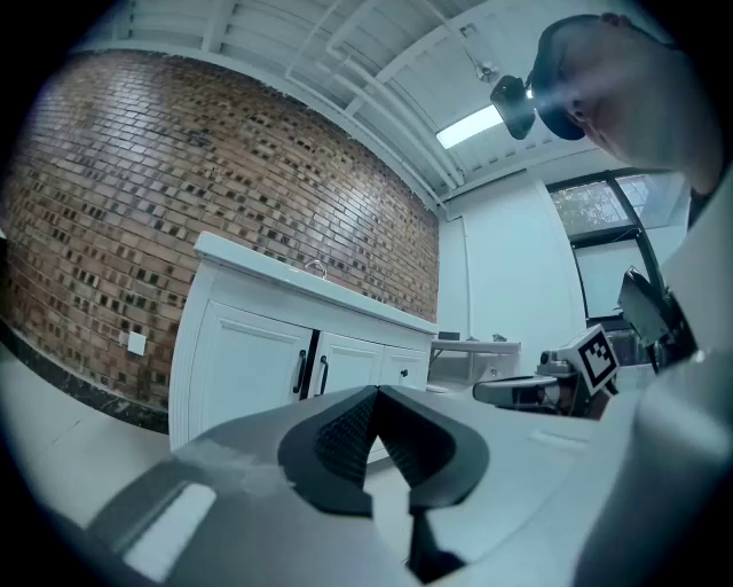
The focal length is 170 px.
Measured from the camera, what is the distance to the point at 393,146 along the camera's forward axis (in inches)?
62.34

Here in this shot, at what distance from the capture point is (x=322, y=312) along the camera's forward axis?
52.5 centimetres

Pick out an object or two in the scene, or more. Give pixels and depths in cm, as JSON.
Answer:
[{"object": "cabinet doors", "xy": [294, 366], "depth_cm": 45.6}]

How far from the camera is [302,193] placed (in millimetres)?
962

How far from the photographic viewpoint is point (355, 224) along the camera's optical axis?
1.213 meters

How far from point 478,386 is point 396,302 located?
1230 millimetres

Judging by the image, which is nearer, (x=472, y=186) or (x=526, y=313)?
(x=526, y=313)

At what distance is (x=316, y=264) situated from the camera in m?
0.996

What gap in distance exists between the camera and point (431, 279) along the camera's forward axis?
5.948 ft

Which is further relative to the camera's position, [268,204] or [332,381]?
[268,204]

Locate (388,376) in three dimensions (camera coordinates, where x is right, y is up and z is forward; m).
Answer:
(0.080, -0.332, 0.667)

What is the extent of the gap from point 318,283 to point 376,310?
22.7 cm

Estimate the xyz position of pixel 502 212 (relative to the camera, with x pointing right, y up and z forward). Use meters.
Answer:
(1.484, 0.928, 1.546)

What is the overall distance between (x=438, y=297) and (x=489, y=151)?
1922mm

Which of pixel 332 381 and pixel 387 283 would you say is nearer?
pixel 332 381

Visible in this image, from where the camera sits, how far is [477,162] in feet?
5.471

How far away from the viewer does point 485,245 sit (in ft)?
5.287

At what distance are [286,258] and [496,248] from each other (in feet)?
6.207
